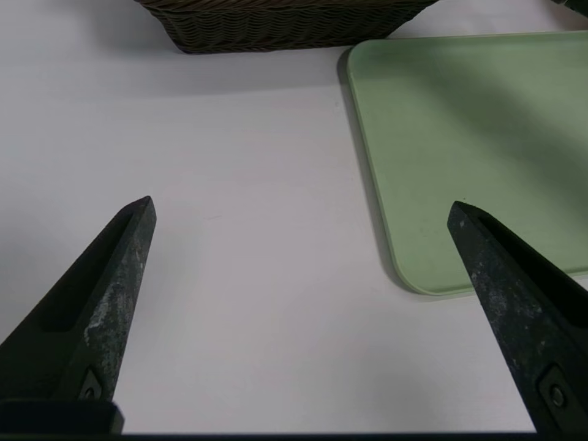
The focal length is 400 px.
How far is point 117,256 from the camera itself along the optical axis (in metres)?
0.092

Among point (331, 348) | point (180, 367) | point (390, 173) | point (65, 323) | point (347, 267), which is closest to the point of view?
point (65, 323)

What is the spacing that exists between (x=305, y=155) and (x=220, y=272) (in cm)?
13.7

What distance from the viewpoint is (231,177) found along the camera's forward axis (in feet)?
1.182

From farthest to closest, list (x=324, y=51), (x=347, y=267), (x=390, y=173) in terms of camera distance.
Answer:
(x=324, y=51) > (x=390, y=173) > (x=347, y=267)

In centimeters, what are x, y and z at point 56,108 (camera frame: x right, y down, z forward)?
(-22.4, -10.6, 35.8)

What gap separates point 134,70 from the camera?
384 mm

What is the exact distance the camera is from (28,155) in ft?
1.112

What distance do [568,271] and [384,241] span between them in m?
0.173

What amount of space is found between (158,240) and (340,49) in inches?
10.95

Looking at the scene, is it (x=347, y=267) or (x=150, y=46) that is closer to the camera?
(x=347, y=267)

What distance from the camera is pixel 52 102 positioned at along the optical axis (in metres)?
0.360

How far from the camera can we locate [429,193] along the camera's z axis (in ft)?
1.250

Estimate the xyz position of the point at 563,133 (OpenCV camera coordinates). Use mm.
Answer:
(281, -91, 427)

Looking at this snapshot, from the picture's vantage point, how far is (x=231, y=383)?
0.302 m

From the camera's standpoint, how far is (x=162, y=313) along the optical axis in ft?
1.022

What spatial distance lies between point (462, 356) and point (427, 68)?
293 mm

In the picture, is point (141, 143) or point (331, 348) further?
point (141, 143)

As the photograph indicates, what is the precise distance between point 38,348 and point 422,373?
0.316 metres

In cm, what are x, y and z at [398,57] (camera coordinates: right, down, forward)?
(11.2, -17.6, 43.3)

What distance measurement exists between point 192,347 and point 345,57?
32.8 centimetres

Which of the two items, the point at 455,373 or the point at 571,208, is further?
the point at 571,208

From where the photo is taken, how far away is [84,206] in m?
0.332
